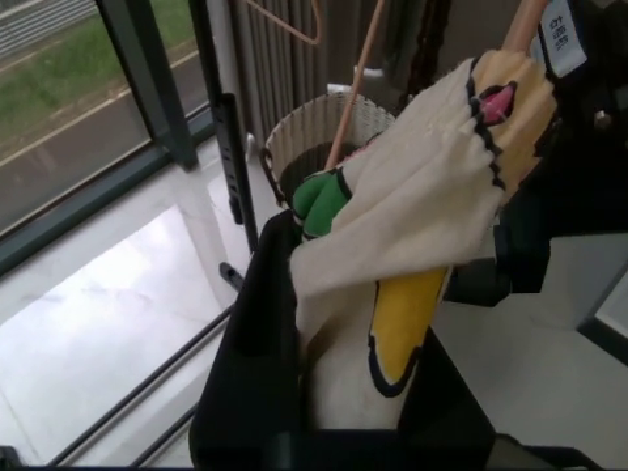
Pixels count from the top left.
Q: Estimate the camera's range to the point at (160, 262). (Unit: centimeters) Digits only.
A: 121.0
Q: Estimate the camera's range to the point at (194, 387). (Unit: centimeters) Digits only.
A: 102.9
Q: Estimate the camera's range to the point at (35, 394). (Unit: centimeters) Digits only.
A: 100.0
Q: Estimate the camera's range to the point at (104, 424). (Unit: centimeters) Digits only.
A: 97.2
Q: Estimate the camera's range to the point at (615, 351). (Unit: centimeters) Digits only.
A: 112.4
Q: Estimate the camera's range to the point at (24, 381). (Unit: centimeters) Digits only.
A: 101.3
